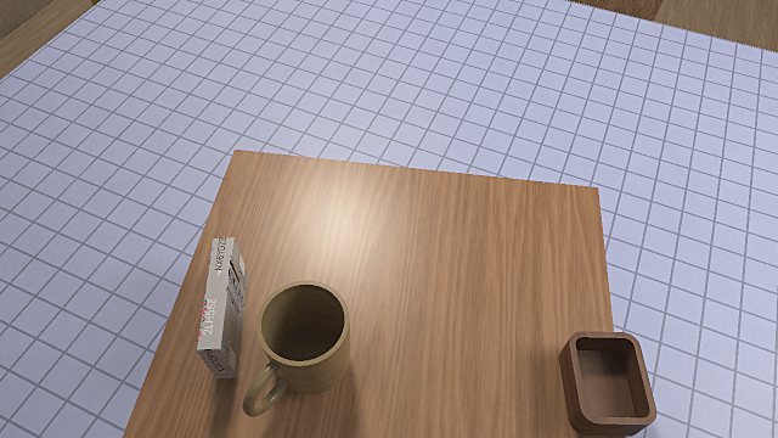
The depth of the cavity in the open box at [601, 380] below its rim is 1.2 inches.
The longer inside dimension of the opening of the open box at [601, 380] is 2.7 inches.
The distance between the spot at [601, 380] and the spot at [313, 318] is 10.5 inches.
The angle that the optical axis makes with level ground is 55 degrees.
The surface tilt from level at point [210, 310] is 0 degrees.
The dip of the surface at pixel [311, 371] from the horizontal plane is 89 degrees.
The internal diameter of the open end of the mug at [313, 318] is 2.6 inches.
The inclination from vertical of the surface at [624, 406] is 90 degrees.
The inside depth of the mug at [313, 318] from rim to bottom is 2.8 inches.
